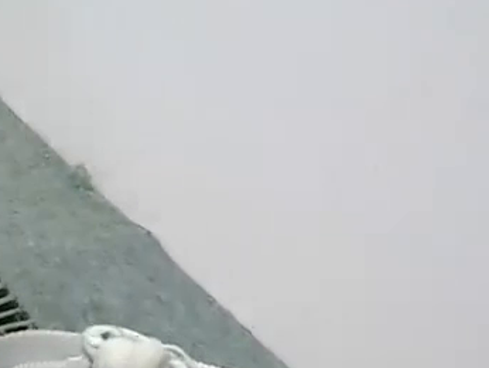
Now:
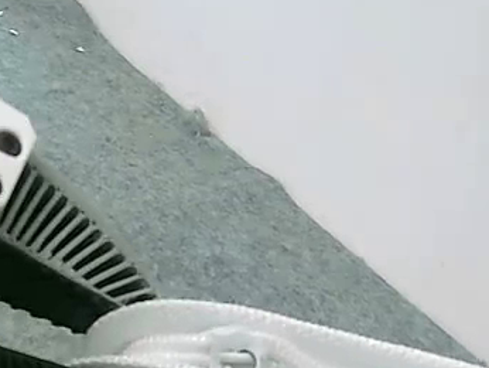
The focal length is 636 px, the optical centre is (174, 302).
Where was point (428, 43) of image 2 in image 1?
[288, 123]
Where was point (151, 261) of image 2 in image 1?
[31, 304]
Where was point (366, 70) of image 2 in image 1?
[236, 142]
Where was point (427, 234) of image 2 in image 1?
[287, 291]
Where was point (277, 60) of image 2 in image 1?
[157, 126]
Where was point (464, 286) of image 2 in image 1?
[318, 339]
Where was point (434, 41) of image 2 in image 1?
[293, 123]
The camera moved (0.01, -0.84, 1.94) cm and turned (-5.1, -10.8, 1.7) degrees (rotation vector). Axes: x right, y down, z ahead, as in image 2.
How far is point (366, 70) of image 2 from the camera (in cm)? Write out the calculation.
Match in image 1: (236, 142)
Lens distortion: small
Corrected for the turn = (236, 142) rotated by (5.1, 10.8, -1.7) degrees = (358, 69)
Parallax in x = 358 − 366 = -8 px, too small to triangulate
Depth ≈ 50.7 cm
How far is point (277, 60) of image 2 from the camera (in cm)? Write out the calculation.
Match in image 1: (157, 126)
Lens distortion: small
Corrected for the turn = (157, 126) rotated by (5.1, 10.8, -1.7) degrees = (273, 59)
Parallax in x = 273 − 277 = -4 px, too small to triangulate
Depth ≈ 56.0 cm
